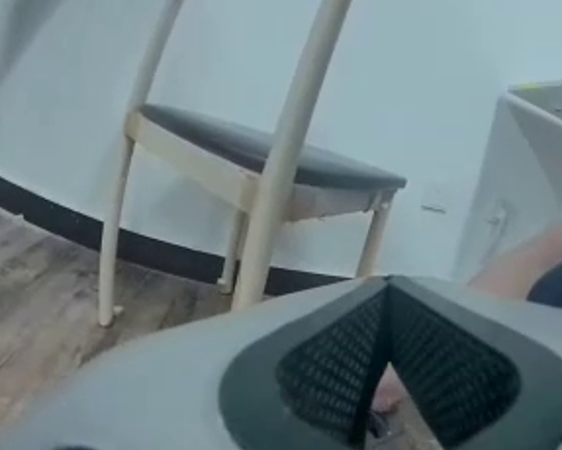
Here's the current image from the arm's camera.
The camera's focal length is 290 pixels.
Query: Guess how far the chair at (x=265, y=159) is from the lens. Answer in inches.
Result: 11.6 inches
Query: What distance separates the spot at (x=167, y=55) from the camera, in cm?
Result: 67.3 centimetres
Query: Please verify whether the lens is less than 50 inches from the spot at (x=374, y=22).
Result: yes
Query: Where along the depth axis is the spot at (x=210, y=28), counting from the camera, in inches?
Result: 25.6 inches
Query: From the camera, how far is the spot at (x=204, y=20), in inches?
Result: 25.3 inches
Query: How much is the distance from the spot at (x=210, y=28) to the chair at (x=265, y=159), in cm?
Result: 57.0 centimetres
